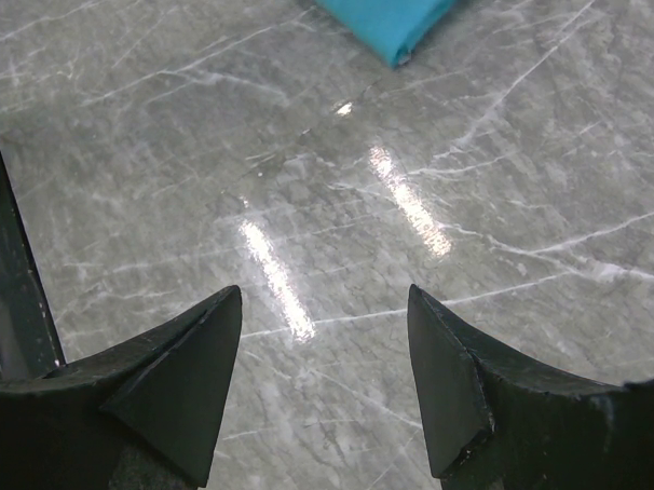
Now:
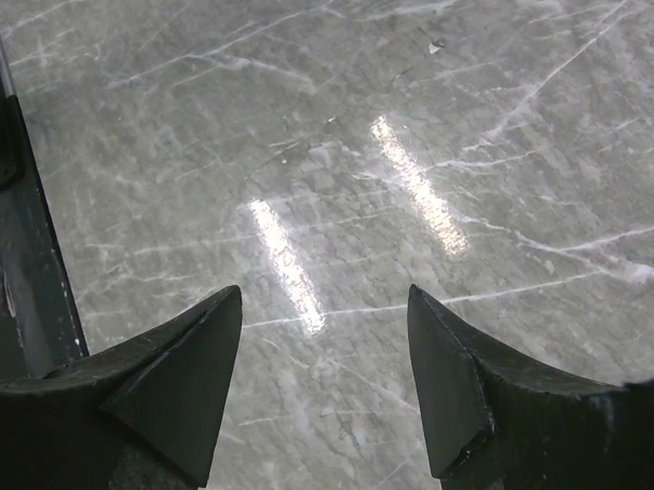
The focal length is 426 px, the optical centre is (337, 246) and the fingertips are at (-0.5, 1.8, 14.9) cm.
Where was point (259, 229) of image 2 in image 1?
[237, 242]
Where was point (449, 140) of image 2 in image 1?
[420, 149]
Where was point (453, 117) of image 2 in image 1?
[424, 125]
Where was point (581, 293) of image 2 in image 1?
[552, 293]
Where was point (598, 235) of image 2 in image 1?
[567, 237]
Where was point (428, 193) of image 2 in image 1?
[402, 201]
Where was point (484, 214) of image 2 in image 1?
[456, 219]
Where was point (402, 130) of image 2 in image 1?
[374, 139]
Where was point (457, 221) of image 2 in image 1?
[430, 228]
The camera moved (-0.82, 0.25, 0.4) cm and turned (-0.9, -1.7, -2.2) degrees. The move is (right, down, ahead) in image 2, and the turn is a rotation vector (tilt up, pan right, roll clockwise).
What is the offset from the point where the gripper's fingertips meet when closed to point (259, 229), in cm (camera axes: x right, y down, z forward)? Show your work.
In image 1: (237, 242)
Lens distortion: small
With the camera's turn undone = (237, 242) rotated by (0.9, 1.7, 2.2) degrees = (251, 232)
Parallax in x = 251 - 259 = -8 px, too small to triangulate
Depth ≈ 37.2 cm
Right of the camera = (x - centre x) * depth / focal length = (259 - 337) * 37.2 / 426 = -6.8 cm
Down from the camera = (y - centre y) * depth / focal length = (229 - 246) * 37.2 / 426 = -1.5 cm
Offset = (right, down, depth) - fingertips = (-6.8, -1.5, 37.2) - (-0.5, 1.8, 14.9) = (-6.3, -3.3, 22.3) cm
Would the fingertips close on that exact spot? no
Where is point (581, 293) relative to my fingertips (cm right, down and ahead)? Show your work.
In image 1: (552, 293)
Lens distortion: small
With the camera's turn undone = (552, 293) rotated by (0.9, 1.7, 2.2) degrees = (566, 295)
Parallax in x = 566 - 581 = -15 px
Pixels from centre = 566 - 337 = 229 px
Depth = (focal length * move right - pixels from centre * move ahead) / parallax = (426 * (-0.82) - 229 * 0.4) / (-15) = (-349.32 - 91.6) / (-15) = -440.92 / (-15) = 29.4 cm
Right of the camera ≈ 17.0 cm
Down from the camera ≈ 3.3 cm
Offset = (right, down, depth) - fingertips = (17.0, 3.3, 29.4) - (-0.5, 1.8, 14.9) = (17.5, 1.5, 14.5) cm
Would the fingertips close on that exact spot? no
